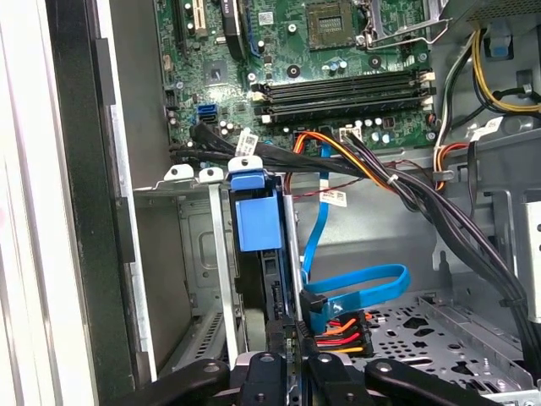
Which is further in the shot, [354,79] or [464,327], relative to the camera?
[354,79]

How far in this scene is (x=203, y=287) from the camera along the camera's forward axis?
0.33m

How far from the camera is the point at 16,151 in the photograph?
336 mm

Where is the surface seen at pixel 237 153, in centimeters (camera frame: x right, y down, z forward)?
(-2.4, -4.0, 24.7)

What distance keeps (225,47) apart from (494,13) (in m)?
0.23

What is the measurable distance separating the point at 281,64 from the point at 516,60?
0.22m

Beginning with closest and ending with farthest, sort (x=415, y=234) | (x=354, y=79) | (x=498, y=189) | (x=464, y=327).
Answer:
(x=498, y=189) → (x=464, y=327) → (x=354, y=79) → (x=415, y=234)

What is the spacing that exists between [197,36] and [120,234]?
22.6 centimetres

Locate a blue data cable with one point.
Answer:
(380, 293)

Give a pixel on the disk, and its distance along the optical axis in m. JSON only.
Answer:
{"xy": [255, 220], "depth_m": 0.172}

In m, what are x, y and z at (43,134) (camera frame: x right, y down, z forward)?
(-0.228, -0.075, 0.335)

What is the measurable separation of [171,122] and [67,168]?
0.522 ft

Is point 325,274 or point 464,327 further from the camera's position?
point 325,274

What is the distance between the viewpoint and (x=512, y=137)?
0.21m

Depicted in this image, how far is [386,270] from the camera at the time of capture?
0.20 meters

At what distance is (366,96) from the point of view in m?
0.30

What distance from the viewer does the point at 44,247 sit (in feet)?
1.11

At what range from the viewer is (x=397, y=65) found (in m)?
0.31

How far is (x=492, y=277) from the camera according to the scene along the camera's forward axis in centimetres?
20.1
